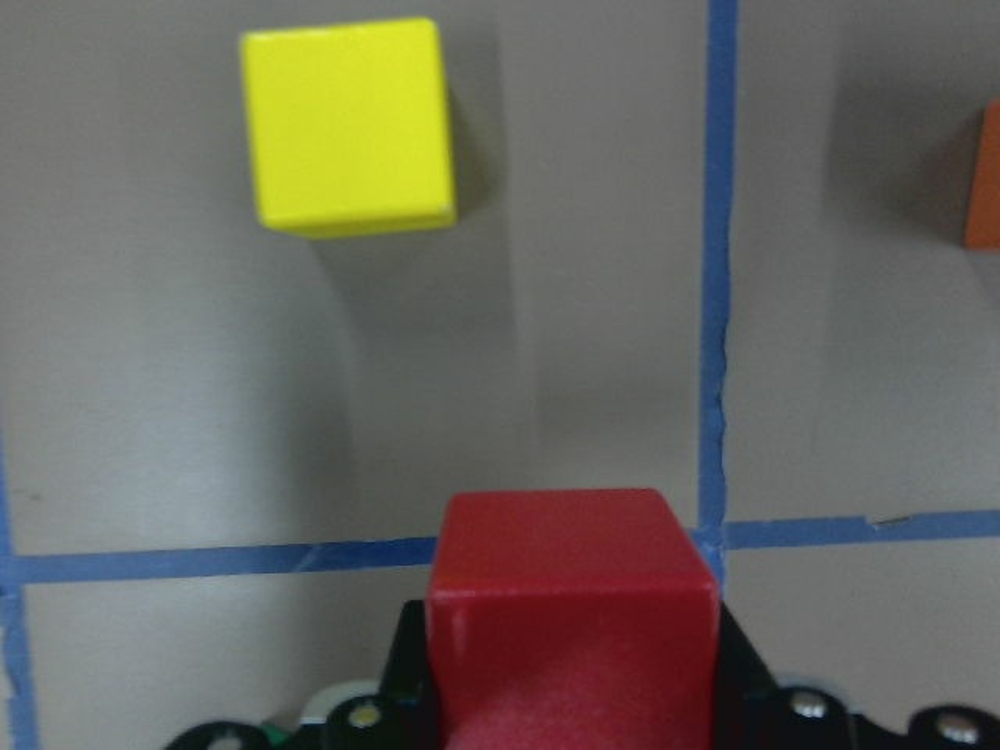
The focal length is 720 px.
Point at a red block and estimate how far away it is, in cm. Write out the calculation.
Position in the image: (574, 600)
Edges: (428, 619), (717, 619)
Size in the image = 717 - 428 = 289 px
Real size ≈ 5.1 cm
Depth = focal length * real size / size in the image = 720 * 5.1 / 289 = 12.7 cm
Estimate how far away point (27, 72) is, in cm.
22.6
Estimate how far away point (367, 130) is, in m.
0.18
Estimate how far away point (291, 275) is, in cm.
23.6
